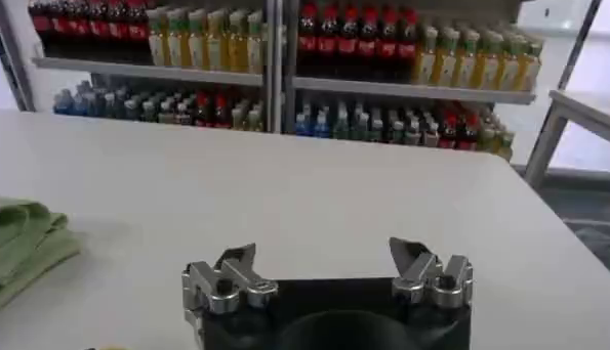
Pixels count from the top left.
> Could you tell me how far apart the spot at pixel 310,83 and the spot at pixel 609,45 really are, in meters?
1.60
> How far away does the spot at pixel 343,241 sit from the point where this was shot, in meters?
0.36
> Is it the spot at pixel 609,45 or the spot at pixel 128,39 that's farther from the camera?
spot at pixel 609,45
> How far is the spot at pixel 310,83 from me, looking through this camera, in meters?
1.24
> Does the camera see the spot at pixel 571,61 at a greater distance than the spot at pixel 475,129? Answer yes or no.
No
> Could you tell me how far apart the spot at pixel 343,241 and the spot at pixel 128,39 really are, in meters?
1.28
